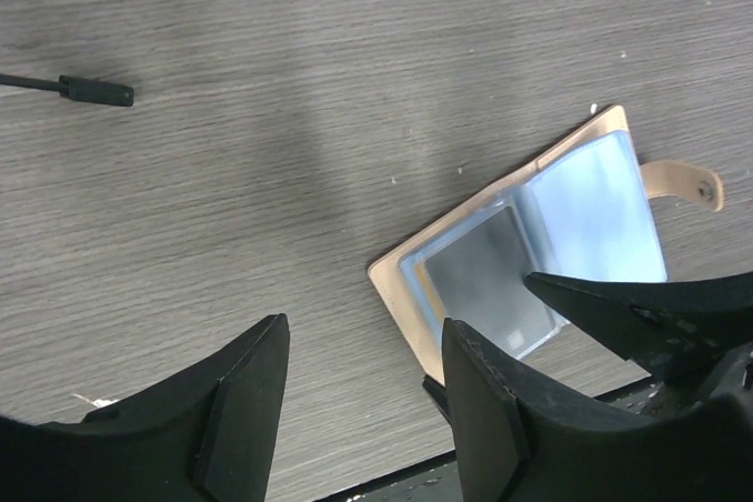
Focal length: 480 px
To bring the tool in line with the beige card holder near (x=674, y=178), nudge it right.
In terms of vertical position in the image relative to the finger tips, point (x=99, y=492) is further down.
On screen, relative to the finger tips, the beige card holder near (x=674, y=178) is higher.
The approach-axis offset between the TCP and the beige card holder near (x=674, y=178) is 0.119 metres.
